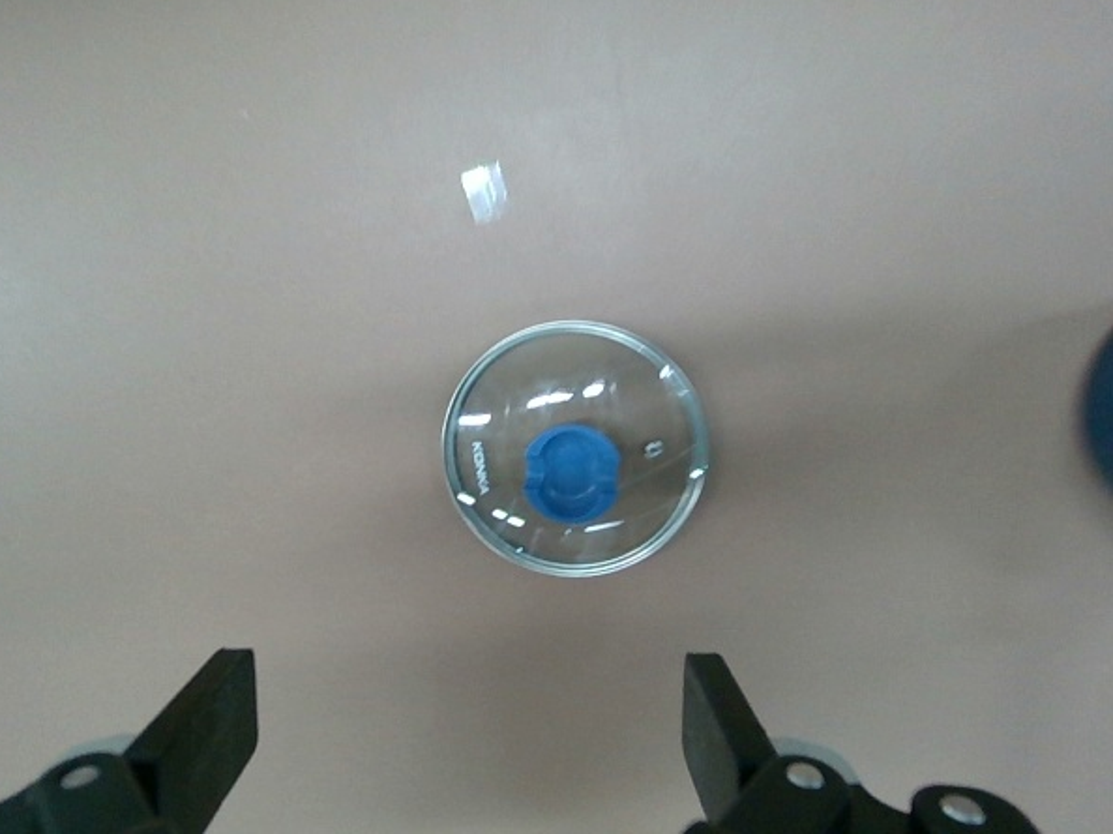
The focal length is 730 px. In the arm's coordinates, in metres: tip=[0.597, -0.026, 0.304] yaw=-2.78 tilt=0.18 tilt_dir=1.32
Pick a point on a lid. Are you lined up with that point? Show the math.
Lid: at (574, 430)
Going straight down, the gripper lands at: (553, 376)
Offset right in the image: about 0.014 m
Offset up in the image: about -0.028 m
Image right, in the arm's axes = (cos(yaw), sin(yaw)) = (cos(-2.78), sin(-2.78)) = (-0.935, -0.354)
Image up, in the arm's axes = (-sin(yaw), cos(yaw)) = (0.354, -0.935)
Move = offset right * image right + offset up * image up = 0.014 * (-0.935, -0.354) + (-0.028) * (0.354, -0.935) = (-0.023, 0.021) m
Target = tip + move = (0.597, -0.026) + (-0.023, 0.021) = (0.574, -0.005) m
Length of the move = sqrt((-0.023)^2 + 0.021^2) = 0.031 m
Lined up (within 0.02 m)? 0.031 >= 0.02, so no
